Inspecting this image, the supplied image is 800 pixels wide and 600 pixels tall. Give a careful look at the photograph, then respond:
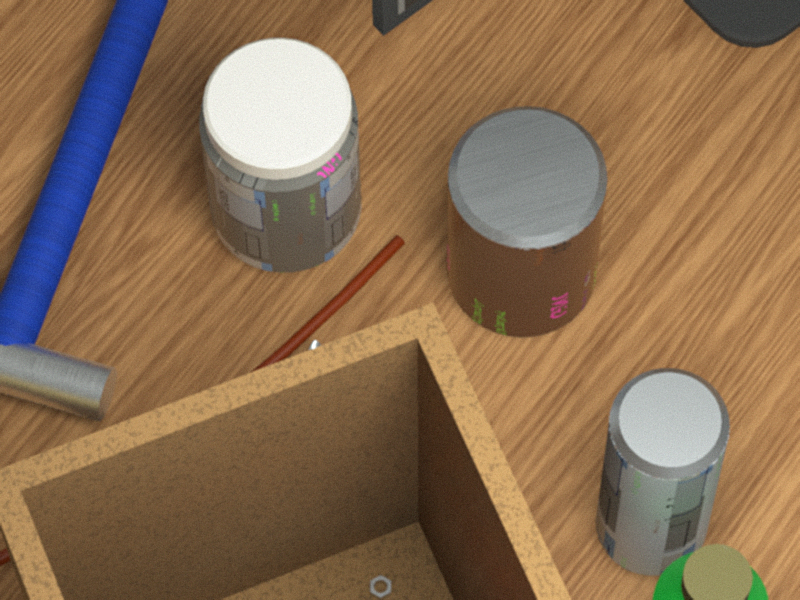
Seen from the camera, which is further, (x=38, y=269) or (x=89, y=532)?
(x=38, y=269)

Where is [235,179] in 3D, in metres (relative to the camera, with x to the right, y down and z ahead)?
(-0.077, -0.056, 1.512)

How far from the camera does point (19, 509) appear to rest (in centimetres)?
131.2

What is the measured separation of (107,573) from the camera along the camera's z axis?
1435mm

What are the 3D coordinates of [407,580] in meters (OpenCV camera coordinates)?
(0.004, 0.133, 1.528)

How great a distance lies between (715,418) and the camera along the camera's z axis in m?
1.419

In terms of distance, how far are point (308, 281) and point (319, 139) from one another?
11.7 centimetres

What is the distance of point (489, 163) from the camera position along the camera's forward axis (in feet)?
4.919

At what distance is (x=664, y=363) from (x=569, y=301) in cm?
6.0

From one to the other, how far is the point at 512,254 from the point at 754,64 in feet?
0.729

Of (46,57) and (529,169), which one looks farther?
(46,57)

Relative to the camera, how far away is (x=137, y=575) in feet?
4.765

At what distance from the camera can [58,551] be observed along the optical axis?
138.9cm

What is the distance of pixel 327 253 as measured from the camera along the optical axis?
158.7cm

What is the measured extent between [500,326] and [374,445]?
6.34 inches

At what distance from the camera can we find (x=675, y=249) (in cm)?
160.2

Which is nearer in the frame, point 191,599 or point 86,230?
point 191,599
